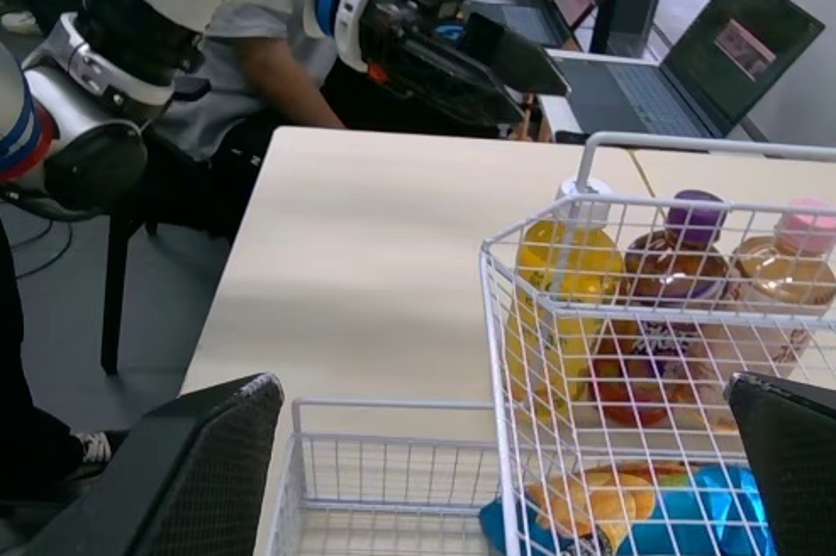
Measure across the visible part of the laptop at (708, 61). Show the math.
Physical size ≈ 37.7 cm
Edge pixels: (580, 123), (809, 14)
Apparent size = √((809 - 580)² + (123 - 14)²) = 254 px
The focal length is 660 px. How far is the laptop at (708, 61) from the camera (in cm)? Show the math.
Distance = focal length · physical size / apparent size = 660 · 37.7 / 254 = 98.0 cm
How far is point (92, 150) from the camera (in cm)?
37.2
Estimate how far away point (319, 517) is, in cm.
39.6
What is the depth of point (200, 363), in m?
0.470
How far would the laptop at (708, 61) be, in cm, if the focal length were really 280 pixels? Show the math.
Distance = focal length · physical size / apparent size = 280 · 37.7 / 254 = 41.6 cm
